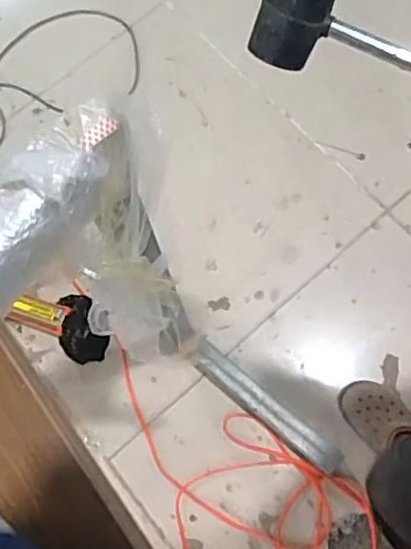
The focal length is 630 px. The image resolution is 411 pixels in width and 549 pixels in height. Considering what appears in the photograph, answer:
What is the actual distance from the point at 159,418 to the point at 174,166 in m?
0.57

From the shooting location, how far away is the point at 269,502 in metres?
1.28

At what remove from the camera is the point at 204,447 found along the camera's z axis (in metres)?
1.31

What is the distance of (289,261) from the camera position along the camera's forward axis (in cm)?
140.9

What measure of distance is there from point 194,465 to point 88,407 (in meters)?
0.26

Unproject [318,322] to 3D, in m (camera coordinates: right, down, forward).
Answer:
(0.243, 0.101, 1.369)

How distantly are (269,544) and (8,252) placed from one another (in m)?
1.00

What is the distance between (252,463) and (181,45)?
0.99 m

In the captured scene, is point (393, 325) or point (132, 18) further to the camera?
point (132, 18)

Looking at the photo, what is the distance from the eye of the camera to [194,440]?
1320 mm

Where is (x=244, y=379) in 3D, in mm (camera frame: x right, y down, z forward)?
(78, 209, 1284)

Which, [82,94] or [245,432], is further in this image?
[82,94]

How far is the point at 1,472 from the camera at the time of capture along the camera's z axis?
380 millimetres

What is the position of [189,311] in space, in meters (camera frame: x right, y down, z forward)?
(-0.035, 0.078, 1.374)

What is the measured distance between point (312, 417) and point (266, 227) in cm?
42.5

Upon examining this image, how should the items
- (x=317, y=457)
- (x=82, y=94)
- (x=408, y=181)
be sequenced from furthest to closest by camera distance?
(x=82, y=94)
(x=408, y=181)
(x=317, y=457)

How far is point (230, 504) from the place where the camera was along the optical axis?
1.28 meters

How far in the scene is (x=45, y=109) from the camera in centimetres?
154.4

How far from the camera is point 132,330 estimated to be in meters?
1.33

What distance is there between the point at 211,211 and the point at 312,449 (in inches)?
22.10

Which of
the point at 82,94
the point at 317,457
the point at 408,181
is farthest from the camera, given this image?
the point at 82,94

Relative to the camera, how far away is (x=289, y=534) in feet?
4.15

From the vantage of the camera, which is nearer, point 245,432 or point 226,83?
point 245,432
